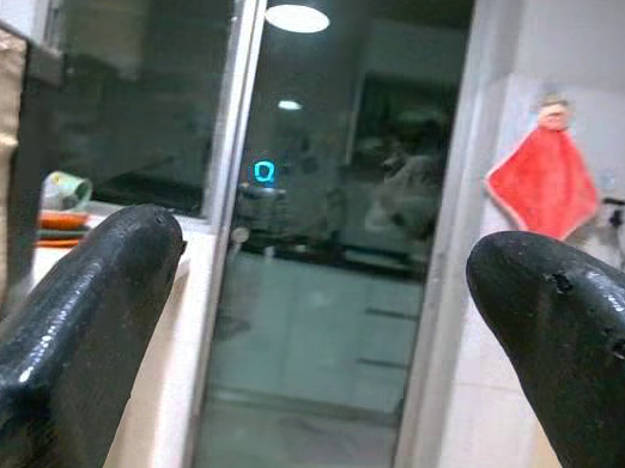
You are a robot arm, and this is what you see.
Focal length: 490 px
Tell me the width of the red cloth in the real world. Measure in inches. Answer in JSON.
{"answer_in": 8}
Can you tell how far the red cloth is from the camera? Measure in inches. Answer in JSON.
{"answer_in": 39}
